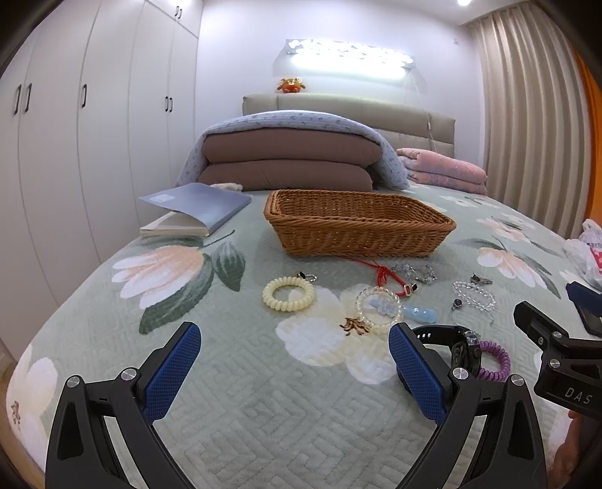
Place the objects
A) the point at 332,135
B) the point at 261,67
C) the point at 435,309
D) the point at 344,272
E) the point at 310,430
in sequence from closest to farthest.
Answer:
the point at 310,430, the point at 435,309, the point at 344,272, the point at 332,135, the point at 261,67

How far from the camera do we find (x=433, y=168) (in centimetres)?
118.6

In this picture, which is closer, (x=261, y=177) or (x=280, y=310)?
(x=280, y=310)

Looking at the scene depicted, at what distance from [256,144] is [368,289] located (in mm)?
642

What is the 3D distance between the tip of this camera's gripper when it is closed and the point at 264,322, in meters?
0.088

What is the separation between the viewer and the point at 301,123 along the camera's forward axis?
0.692 meters

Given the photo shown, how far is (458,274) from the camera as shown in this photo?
11.16 inches

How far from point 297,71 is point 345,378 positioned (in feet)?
7.229

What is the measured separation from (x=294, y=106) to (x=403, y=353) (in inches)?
75.02

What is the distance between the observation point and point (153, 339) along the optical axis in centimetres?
17.8

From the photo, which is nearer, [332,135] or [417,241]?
[417,241]

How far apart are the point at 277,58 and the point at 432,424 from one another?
2.339 metres

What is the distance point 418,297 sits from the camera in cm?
24.2

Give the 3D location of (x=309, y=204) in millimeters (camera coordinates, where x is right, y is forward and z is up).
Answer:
(24, 435, 102)

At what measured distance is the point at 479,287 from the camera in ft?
0.818

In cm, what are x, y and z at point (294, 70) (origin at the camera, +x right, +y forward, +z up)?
(-1.6, 154.2, 162.7)

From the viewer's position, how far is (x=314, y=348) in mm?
182

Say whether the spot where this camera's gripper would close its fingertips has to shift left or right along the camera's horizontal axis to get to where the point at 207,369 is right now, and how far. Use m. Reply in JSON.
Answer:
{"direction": "left", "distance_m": 0.070}

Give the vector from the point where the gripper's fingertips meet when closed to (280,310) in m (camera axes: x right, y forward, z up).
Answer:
(-0.015, 0.094, -0.017)

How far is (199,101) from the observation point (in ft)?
5.439

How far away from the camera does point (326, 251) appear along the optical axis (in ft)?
1.042

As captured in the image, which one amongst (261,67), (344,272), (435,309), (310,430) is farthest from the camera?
(261,67)

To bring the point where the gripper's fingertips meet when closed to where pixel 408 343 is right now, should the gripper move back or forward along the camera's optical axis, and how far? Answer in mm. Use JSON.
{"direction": "back", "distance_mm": 42}

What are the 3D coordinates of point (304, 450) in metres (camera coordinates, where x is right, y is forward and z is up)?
(0.005, 0.106, -0.117)

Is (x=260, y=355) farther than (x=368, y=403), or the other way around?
(x=260, y=355)

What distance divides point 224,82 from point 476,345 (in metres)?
2.335

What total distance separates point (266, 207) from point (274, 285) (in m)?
0.121
